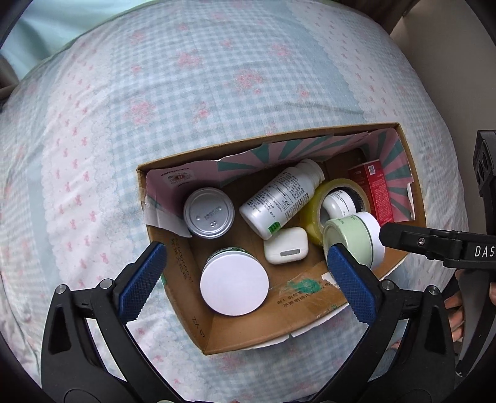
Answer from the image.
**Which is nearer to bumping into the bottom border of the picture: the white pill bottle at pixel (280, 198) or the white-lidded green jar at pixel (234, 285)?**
the white-lidded green jar

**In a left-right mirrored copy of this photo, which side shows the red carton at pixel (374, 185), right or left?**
left

